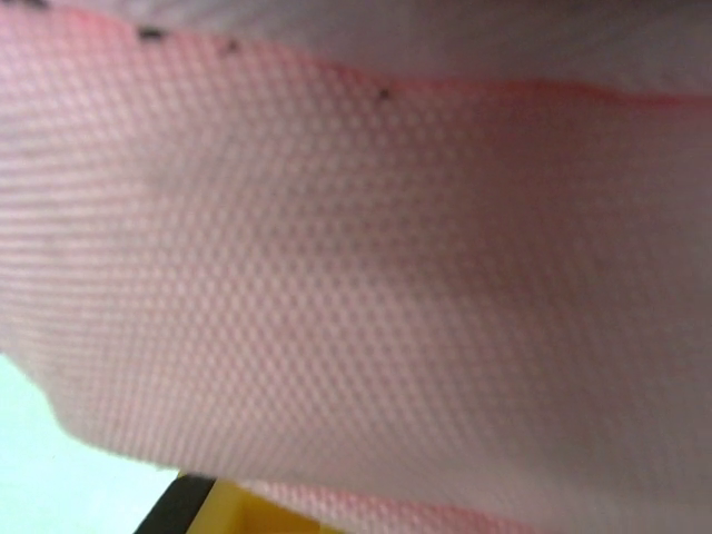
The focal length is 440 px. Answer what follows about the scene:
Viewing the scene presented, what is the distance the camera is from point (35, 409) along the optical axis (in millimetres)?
180

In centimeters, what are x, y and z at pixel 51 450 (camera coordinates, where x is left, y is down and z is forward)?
(12.1, 7.5, 17.4)

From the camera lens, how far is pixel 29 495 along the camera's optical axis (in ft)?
0.561

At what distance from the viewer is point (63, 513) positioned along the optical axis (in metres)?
0.167

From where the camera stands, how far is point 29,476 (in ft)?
0.567

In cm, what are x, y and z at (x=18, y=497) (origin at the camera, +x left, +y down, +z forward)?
(13.2, 9.2, 17.1)

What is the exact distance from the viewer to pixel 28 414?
0.180m

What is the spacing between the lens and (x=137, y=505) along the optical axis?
0.534ft

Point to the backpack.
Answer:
(367, 278)

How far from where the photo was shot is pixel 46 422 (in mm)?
178

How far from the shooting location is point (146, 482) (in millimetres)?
164
